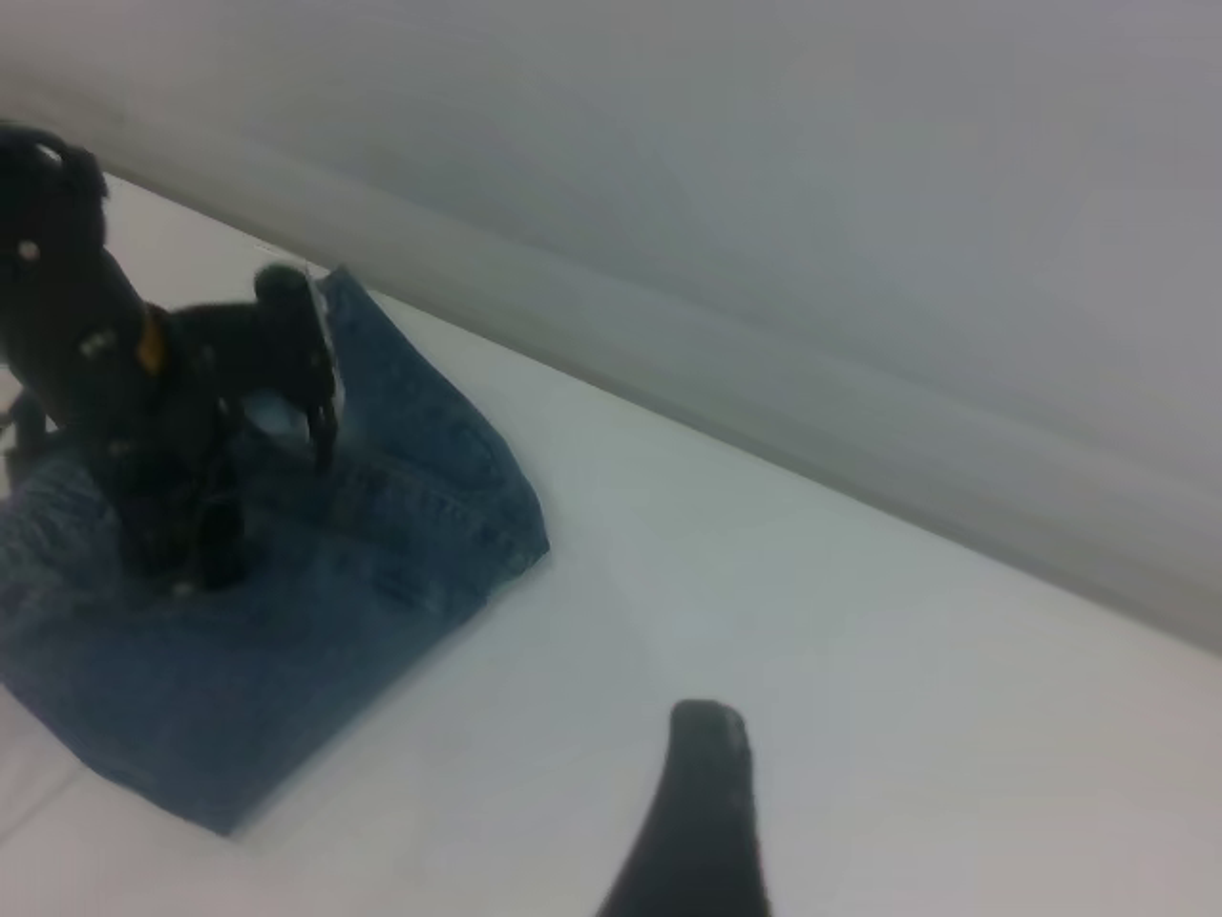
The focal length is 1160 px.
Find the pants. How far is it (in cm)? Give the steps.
Position in the image: (287, 650)
Endpoints: (45, 724), (440, 375)
Apparent size = √((440 − 45)² + (724 − 375)²) = 527 px
Actual size ≈ 29.6 cm
Distance = focal length × actual size / apparent size = 1160 × 29.6 / 527 = 65.2 cm
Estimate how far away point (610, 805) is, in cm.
59.9
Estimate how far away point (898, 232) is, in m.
0.617
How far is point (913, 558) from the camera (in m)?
0.685
